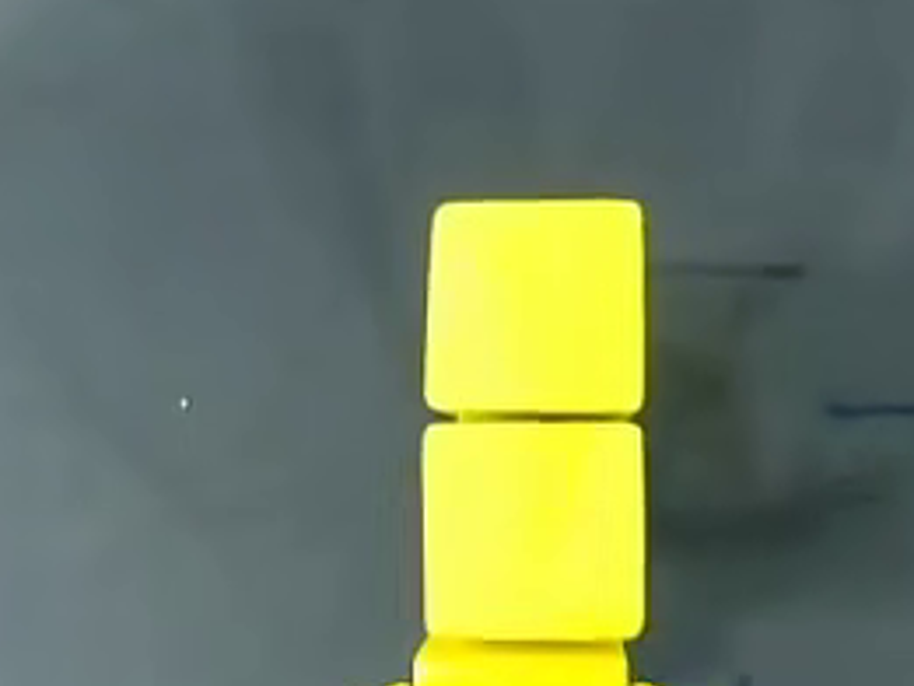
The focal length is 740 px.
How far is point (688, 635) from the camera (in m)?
0.183
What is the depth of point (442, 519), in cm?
10.3
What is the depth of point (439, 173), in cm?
19.4
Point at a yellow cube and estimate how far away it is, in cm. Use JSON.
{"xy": [537, 278], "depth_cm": 10.3}
